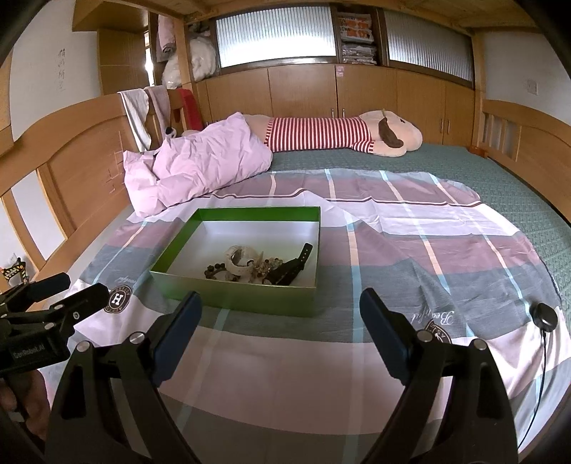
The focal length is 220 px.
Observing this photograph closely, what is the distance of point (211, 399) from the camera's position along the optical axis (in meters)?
0.21

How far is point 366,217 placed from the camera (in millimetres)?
496

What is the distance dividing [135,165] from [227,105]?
0.76 metres

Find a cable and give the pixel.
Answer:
[544,351]

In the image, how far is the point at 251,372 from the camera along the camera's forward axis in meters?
0.24

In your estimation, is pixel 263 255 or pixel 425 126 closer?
pixel 263 255

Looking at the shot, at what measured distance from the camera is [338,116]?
1.13 m

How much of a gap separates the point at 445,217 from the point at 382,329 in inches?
21.69

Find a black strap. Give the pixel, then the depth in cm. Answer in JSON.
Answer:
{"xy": [296, 265], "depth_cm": 36.6}

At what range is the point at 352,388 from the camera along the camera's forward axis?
0.692 feet

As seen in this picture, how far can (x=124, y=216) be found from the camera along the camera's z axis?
0.64 m

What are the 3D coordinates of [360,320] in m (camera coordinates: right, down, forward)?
(0.114, 0.129, 0.291)

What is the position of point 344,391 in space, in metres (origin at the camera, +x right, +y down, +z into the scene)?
(0.076, 0.194, 0.210)

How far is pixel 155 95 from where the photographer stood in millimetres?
714

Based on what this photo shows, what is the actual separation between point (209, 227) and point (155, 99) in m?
0.73

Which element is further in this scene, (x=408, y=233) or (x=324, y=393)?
(x=408, y=233)

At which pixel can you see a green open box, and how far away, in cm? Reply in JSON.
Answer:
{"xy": [235, 294], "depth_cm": 30.2}

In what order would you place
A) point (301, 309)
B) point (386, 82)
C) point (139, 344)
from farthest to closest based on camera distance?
1. point (386, 82)
2. point (301, 309)
3. point (139, 344)

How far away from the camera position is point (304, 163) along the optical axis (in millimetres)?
869

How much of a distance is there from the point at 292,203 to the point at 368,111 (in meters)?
0.93
